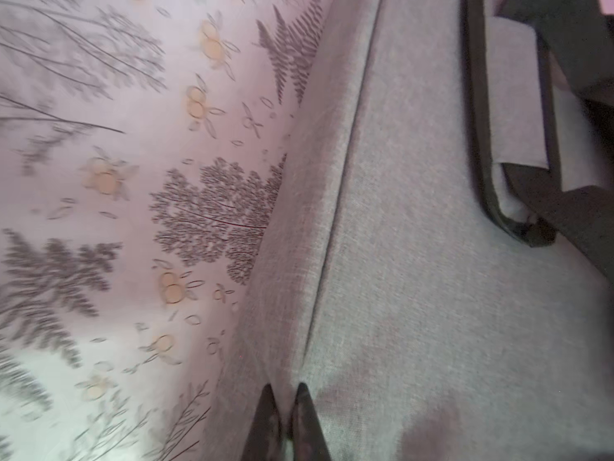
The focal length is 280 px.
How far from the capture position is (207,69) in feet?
0.503

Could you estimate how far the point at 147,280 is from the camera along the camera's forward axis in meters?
0.134

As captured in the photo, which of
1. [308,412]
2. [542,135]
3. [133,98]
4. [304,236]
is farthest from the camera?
[542,135]

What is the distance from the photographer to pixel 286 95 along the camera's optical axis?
0.589 feet

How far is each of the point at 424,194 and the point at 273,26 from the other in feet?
0.461

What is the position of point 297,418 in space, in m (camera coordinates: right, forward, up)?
(-0.003, 0.075, -0.048)

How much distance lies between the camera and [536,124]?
155 mm

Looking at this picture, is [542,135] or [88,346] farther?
[542,135]

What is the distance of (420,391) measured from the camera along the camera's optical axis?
111 mm

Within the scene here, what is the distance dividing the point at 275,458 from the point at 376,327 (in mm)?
57

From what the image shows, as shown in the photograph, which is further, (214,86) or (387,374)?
(214,86)

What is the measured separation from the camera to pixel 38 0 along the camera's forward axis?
11.2 centimetres

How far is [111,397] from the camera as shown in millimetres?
125

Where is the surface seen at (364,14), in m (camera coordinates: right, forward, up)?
(0.025, 0.123, 0.089)

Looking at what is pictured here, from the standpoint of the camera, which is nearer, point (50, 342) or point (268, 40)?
point (50, 342)

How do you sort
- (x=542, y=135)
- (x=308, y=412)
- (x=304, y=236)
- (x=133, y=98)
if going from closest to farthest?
(x=308, y=412) → (x=304, y=236) → (x=133, y=98) → (x=542, y=135)

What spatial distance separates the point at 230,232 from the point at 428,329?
0.109 meters

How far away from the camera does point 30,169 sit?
10.9 cm

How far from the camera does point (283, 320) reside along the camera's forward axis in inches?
3.89

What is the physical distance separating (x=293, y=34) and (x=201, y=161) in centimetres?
10.5

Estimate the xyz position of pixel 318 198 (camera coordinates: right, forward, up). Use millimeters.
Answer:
(4, 106, 11)

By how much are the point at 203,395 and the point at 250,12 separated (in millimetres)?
212

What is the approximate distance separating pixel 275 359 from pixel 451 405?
0.075 m
